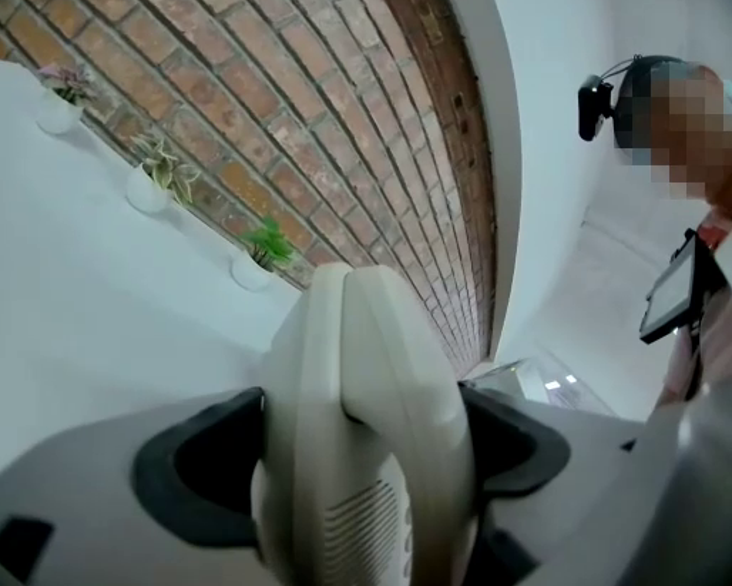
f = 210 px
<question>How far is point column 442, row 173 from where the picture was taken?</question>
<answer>20.5 inches</answer>
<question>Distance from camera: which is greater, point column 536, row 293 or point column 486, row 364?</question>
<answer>Point column 486, row 364</answer>
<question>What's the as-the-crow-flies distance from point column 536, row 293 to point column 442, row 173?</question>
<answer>67.1 inches</answer>
